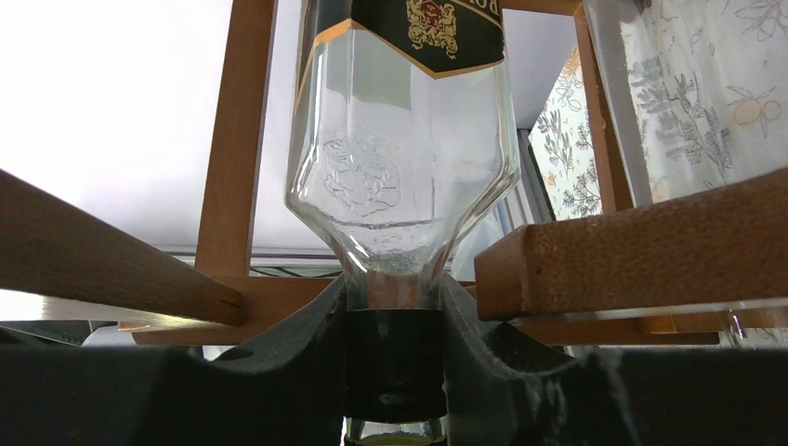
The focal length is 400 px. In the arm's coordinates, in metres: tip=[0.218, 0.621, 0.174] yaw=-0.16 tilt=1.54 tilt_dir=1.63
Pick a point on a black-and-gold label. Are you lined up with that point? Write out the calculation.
Black-and-gold label: at (444, 32)
Where the gripper would land if lowered vertically: (783, 293)
Error right in the image ~ 0.070 m, after correcting for the viewing angle (in raw pixels, the point is left of the landing spot)
Error up in the image ~ 0.045 m
Image right, in the arm's axes = (cos(yaw), sin(yaw)) = (cos(-0.16), sin(-0.16)) = (0.987, -0.159)
Image up, in the arm's axes = (-sin(yaw), cos(yaw)) = (0.159, 0.987)
Move = error right * image right + error up * image up = 0.070 * (0.987, -0.159) + 0.045 * (0.159, 0.987) = (0.076, 0.033) m
New position = tip + move = (0.218, 0.621) + (0.076, 0.033) = (0.294, 0.654) m
Length of the move = sqrt(0.076**2 + 0.033**2) = 0.083 m
Lined up (within 0.02 m)? 0.083 >= 0.02, so no
